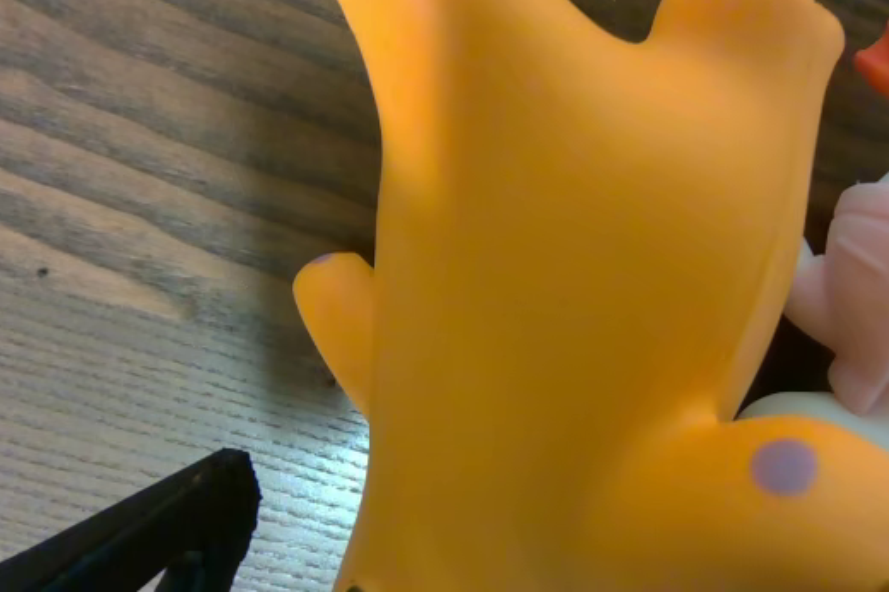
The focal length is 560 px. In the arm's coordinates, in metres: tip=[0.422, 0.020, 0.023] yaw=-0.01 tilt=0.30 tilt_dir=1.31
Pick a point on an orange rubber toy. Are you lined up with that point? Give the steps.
Orange rubber toy: at (542, 343)
Where the gripper would land: (504, 482)
Offset right in the image ≈ 0.004 m
Offset up in the image ≈ 0.029 m
Image right, in the arm's axes = (cos(yaw), sin(yaw)) = (cos(-0.01), sin(-0.01)) = (1.000, -0.010)
Image up, in the arm's axes = (-sin(yaw), cos(yaw)) = (0.010, 1.000)
Move = offset right × image right + offset up × image up = 0.004 × (1.000, -0.010) + 0.029 × (0.010, 1.000) = (0.004, 0.029) m
Target = tip + move = (0.422, 0.020) + (0.004, 0.029) = (0.426, 0.049) m
Distance to move = √(0.004² + 0.029²) = 0.029 m
Lined up (within 0.02 m)? 0.029 ≥ 0.02, so no
